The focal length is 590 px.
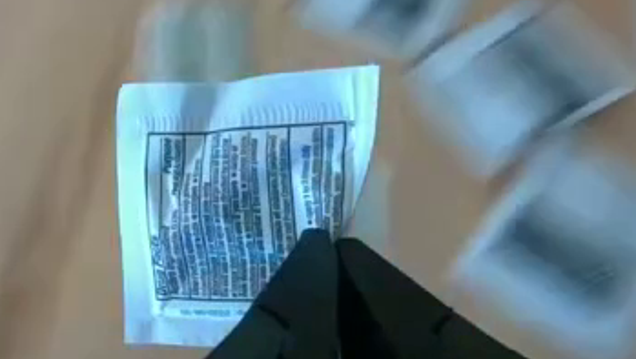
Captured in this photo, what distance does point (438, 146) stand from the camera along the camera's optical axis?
0.645 feet

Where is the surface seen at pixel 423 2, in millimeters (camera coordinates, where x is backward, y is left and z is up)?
(-213, -38, 64)

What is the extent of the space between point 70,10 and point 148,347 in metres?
0.129

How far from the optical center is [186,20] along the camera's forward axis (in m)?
0.213

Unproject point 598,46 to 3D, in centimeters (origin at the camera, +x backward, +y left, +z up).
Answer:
(-20.7, -9.7, 4.6)

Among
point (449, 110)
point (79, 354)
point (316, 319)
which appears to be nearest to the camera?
point (316, 319)

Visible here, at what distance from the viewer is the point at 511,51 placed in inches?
8.09

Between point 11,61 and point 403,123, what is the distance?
0.474 feet

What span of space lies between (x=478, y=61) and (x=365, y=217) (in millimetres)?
68

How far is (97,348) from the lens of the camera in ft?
0.587

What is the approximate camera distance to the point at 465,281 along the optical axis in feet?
0.600

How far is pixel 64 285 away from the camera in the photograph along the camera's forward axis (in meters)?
0.185

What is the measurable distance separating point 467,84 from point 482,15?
0.029m

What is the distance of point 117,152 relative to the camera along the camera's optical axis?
7.80 inches

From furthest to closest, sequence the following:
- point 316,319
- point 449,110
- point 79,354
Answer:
point 449,110 > point 79,354 > point 316,319

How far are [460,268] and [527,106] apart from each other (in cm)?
5.9

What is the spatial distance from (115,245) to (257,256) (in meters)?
0.047

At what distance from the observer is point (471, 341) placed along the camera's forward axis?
0.069 m

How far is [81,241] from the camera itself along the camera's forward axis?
18.9cm

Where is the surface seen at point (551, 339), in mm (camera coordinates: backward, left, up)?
(-177, -68, -47)

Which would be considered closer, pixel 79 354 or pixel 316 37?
pixel 79 354

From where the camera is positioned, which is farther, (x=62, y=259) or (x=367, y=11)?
(x=367, y=11)
